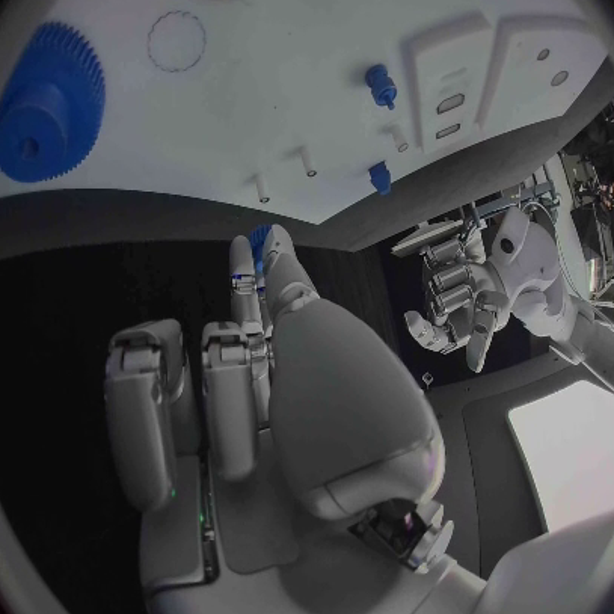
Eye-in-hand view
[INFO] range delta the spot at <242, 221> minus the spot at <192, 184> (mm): 91
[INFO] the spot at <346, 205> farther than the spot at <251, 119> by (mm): 172
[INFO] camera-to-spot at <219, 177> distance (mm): 128
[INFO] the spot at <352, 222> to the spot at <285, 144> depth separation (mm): 240
